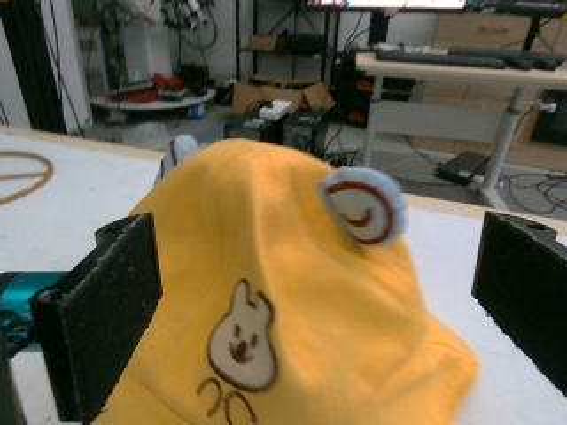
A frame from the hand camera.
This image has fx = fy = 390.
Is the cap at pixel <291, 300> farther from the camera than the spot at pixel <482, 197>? no
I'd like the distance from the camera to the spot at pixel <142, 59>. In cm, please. 286.6cm
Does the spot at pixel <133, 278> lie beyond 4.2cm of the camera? yes
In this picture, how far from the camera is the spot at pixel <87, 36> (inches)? 106.6in
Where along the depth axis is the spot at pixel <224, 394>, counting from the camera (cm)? 15.0cm
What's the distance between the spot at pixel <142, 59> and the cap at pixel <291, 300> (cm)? 314.1cm
